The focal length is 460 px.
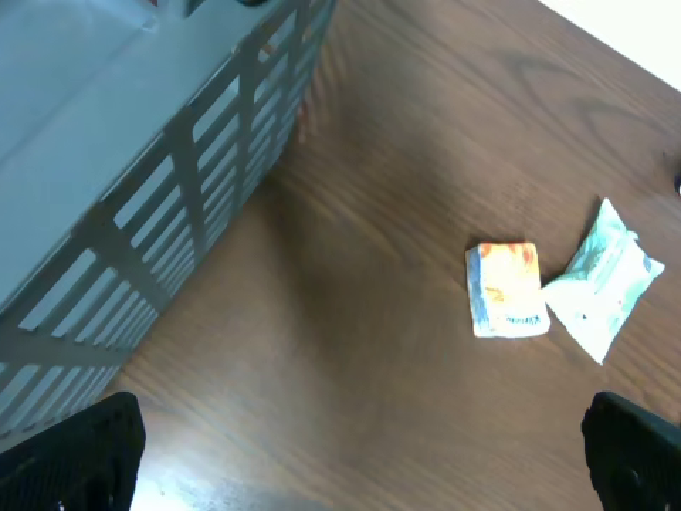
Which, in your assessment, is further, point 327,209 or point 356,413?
point 327,209

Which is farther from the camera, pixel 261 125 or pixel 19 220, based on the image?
pixel 261 125

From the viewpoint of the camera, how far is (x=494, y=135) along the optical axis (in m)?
0.43

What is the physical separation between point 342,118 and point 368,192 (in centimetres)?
7.3

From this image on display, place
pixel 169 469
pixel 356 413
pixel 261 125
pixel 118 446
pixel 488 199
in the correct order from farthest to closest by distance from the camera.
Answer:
pixel 488 199, pixel 356 413, pixel 169 469, pixel 261 125, pixel 118 446

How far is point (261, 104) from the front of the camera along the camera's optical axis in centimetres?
20.0

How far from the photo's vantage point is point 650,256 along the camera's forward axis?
42.4 centimetres

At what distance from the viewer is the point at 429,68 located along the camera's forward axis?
1.446ft

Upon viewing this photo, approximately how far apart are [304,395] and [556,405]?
20.6 centimetres

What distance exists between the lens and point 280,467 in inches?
12.63

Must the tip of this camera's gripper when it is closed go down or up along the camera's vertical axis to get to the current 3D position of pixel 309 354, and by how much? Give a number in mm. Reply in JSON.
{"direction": "down", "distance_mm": 40}

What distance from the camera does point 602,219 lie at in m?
0.40

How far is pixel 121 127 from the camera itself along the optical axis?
8.8cm

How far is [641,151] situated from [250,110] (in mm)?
442

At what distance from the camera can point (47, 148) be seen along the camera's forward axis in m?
0.08

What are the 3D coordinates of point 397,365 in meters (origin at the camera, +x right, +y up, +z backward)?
(0.045, -0.085, -0.354)

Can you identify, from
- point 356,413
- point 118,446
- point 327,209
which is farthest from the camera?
point 327,209

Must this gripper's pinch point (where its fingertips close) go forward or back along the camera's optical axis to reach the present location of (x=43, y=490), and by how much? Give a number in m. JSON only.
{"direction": "back", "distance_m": 0.025}

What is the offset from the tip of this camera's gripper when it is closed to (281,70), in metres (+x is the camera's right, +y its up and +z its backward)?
(-0.028, 0.113, -0.101)

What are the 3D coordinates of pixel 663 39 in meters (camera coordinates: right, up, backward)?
(0.337, 0.226, -0.462)

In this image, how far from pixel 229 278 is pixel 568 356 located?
0.29 meters

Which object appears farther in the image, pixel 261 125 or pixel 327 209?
pixel 327 209

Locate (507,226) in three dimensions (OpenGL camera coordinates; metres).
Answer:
(0.149, 0.026, -0.406)

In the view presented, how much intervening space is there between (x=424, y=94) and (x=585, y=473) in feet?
1.16

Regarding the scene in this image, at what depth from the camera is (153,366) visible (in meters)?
0.33

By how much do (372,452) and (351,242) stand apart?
16.1 cm

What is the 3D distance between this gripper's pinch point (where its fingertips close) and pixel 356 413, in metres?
0.26
